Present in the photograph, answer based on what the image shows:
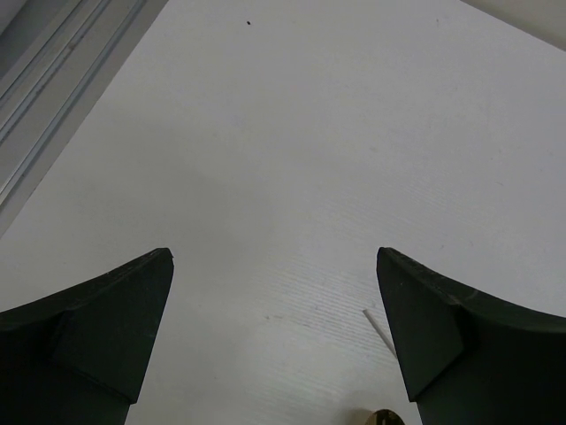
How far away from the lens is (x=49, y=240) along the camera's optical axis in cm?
24.7

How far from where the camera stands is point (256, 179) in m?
0.303

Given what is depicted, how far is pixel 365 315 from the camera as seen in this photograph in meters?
0.284

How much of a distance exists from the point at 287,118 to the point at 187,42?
125 millimetres

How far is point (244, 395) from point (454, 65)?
43.1 centimetres

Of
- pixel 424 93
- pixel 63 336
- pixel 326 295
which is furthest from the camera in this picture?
pixel 424 93

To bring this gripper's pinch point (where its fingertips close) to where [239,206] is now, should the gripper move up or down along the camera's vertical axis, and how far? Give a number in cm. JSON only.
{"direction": "up", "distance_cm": 2.5}

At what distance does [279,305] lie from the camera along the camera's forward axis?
270 millimetres

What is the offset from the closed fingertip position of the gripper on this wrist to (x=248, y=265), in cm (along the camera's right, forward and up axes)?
(-2.3, 12.6, -2.2)

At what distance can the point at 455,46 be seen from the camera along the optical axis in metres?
0.435

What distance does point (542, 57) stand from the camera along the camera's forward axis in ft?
1.551

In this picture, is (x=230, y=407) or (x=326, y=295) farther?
(x=326, y=295)

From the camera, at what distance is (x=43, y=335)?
0.072 metres

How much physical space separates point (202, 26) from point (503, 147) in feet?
1.170

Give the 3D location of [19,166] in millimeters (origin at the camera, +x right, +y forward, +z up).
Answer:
(-216, 278, 42)

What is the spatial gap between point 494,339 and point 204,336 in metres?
0.217

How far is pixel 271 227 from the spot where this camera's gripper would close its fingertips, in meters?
0.142

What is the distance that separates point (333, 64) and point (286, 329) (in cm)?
28.0

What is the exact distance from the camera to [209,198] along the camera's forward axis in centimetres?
28.7

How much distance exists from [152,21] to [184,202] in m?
0.209

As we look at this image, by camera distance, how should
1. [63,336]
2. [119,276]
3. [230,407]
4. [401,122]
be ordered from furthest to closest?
[401,122], [230,407], [119,276], [63,336]

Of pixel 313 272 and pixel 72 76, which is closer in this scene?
pixel 313 272

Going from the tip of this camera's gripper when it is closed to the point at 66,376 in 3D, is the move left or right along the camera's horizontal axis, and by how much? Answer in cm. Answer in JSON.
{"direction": "left", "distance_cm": 4.5}

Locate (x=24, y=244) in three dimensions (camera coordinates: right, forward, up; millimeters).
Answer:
(-185, 242, -19)

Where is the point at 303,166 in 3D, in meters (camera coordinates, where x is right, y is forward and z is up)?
(0.017, 0.320, 0.047)

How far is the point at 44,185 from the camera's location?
0.260m

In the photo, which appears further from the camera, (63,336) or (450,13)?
(450,13)
